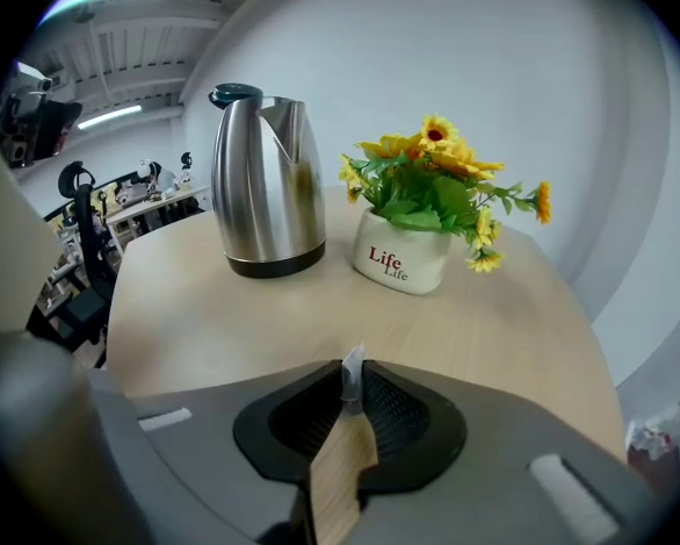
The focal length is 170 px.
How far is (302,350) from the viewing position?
0.135m

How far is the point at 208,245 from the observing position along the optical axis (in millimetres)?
292

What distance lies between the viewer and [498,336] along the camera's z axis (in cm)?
13.8

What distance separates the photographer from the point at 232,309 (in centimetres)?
16.8

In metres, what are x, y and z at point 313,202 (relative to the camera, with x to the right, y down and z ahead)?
(-0.032, -0.084, 0.203)

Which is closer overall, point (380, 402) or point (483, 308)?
point (380, 402)

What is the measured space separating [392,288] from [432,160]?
14.0cm

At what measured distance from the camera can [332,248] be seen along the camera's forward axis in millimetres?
282

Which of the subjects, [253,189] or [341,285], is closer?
[253,189]

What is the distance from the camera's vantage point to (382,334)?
5.88 inches

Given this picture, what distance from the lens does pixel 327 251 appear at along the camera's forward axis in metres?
0.273

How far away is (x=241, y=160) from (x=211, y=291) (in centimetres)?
15.2

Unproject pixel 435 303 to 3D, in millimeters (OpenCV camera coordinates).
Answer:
(109, 35, 181)

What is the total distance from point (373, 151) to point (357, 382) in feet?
0.695

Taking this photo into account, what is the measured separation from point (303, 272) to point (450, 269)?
0.220 m

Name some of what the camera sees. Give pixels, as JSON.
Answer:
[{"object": "tea bag", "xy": [353, 370]}]

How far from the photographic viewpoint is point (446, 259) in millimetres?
179

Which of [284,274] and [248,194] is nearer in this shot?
[248,194]
